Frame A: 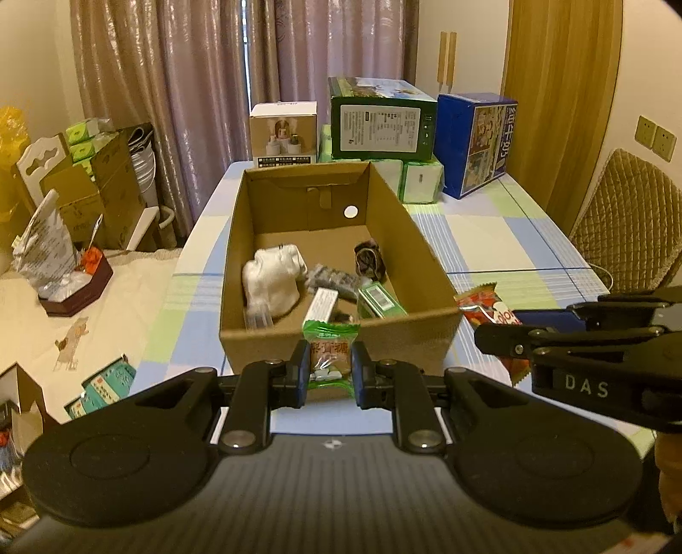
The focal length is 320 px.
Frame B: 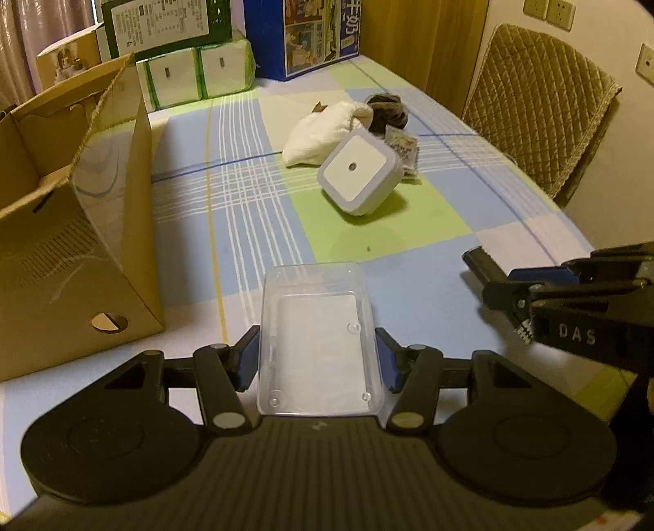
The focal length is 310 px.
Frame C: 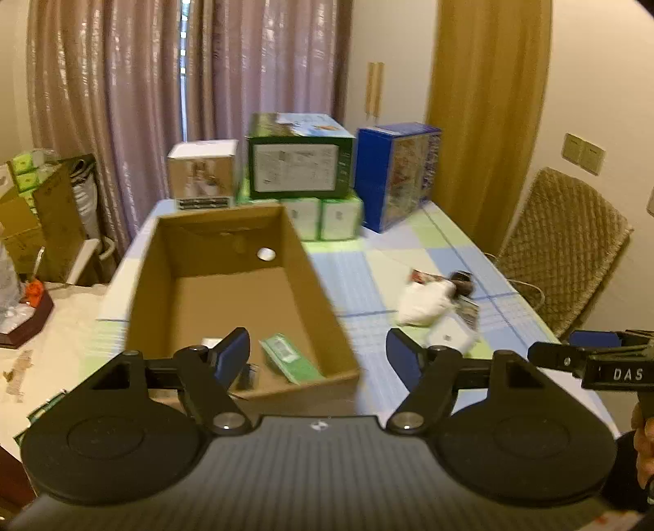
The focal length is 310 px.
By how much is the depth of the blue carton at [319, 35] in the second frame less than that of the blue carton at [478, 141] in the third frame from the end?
12.8 centimetres.
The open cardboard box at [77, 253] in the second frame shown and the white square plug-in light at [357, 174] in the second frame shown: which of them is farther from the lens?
The white square plug-in light.
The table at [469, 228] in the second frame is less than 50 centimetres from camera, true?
Yes.
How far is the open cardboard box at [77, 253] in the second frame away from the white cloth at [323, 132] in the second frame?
24.5 centimetres.
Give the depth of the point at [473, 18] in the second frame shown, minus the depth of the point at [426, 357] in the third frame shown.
53.3 centimetres.
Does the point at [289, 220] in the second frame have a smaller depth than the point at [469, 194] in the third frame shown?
Yes.
